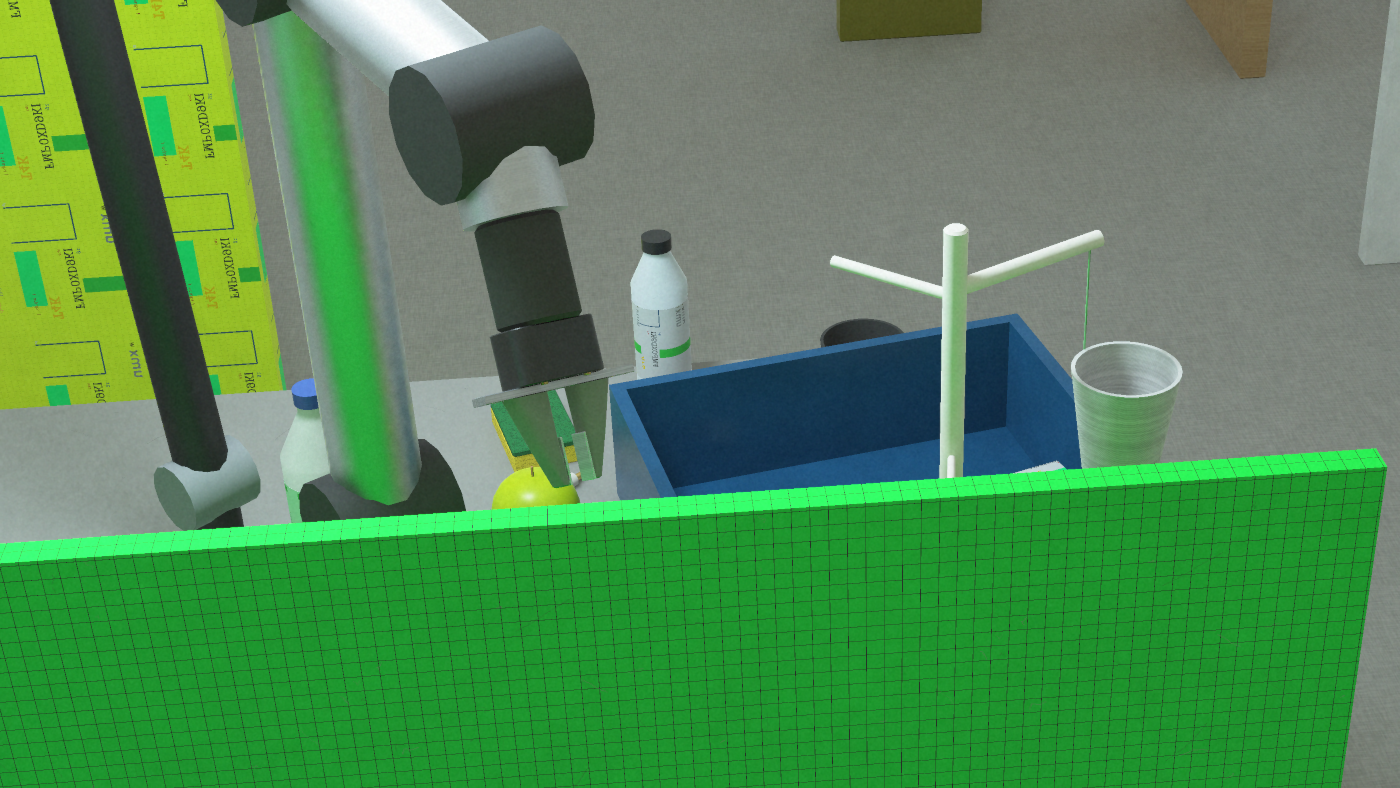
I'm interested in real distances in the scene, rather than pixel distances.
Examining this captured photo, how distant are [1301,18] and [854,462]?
3527 millimetres

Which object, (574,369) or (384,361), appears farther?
(384,361)

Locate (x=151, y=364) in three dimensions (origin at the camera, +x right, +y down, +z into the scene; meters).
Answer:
(-0.461, -0.025, 1.807)

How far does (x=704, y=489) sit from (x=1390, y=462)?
1885 millimetres

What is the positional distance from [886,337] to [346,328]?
608 millimetres

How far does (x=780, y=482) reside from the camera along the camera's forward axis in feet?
6.660

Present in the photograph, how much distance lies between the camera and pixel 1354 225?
425.5 cm

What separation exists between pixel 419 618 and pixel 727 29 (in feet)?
13.670

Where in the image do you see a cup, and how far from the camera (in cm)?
[1123, 417], 157.3 cm

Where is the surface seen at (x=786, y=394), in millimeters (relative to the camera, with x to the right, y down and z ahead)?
(81, 0, 2010)

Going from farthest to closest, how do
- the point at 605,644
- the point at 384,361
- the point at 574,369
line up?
the point at 384,361, the point at 574,369, the point at 605,644

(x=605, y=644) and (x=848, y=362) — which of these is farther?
(x=848, y=362)

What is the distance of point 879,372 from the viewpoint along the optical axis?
6.645 feet

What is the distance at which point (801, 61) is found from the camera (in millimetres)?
5094

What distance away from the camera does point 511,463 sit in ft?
6.810

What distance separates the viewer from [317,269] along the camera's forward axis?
157.7cm

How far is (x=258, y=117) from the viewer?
495.3cm

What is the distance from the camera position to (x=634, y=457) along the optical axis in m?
1.901
